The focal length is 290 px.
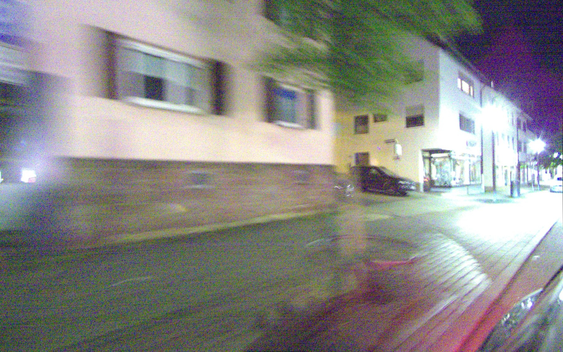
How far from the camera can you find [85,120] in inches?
209

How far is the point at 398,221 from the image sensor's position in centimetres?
847

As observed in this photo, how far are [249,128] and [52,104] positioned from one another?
4208 millimetres

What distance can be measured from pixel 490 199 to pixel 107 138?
17305mm

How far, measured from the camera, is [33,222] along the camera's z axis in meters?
4.71

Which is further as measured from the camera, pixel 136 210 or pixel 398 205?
pixel 398 205

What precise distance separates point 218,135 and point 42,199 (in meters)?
3.60

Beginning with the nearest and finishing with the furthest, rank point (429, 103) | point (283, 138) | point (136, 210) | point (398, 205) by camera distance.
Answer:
point (136, 210)
point (283, 138)
point (398, 205)
point (429, 103)

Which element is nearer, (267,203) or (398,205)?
(267,203)

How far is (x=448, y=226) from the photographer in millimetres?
7788

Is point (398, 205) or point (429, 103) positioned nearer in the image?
point (398, 205)

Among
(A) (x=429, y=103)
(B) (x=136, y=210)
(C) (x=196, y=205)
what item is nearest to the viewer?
(B) (x=136, y=210)

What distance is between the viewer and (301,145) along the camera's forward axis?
917 centimetres

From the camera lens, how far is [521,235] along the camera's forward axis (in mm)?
7008

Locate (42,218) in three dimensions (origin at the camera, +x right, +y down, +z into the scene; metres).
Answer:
(-3.88, 0.73, 4.80)

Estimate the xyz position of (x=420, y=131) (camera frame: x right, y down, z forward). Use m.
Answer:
(9.16, -2.51, 18.66)

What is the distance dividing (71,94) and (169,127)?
5.92ft

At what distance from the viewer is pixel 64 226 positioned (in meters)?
5.02

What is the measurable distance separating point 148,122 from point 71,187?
183 centimetres

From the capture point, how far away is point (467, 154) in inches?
859

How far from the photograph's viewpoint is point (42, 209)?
15.8 feet

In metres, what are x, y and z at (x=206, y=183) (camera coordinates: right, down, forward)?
(-1.68, 0.24, 6.86)

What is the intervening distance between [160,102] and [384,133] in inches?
683
